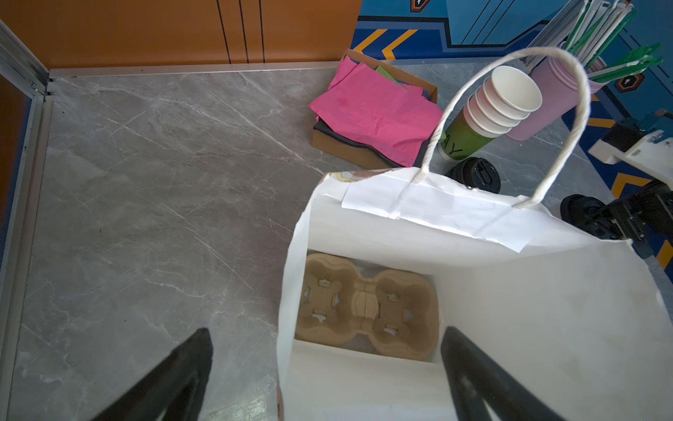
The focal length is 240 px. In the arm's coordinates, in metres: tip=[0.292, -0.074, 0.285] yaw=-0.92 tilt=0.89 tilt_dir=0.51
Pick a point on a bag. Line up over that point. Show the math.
Bag: at (594, 353)
Where the gripper would land: (293, 325)
Gap right in the picture ~ 0.205 m
Gap up in the picture ~ -0.016 m
Picture right, in the arm's axes = (cos(yaw), sin(yaw)) = (cos(-0.92), sin(-0.92)) = (0.606, -0.796)
Picture up, in the arm's axes = (-sin(yaw), cos(yaw)) = (0.796, 0.606)
Move = gap right * picture right + gap up * picture up = 0.205 * (0.606, -0.796) + (-0.016) * (0.796, 0.606) = (0.111, -0.173) m
New position = tip + move = (0.292, -0.074) + (0.111, -0.173) = (0.403, -0.247) m
Distance to move = sqrt(0.111**2 + (-0.173)**2) = 0.206 m
Lined up before moving (within 0.02 m)? 0.206 >= 0.02, so no
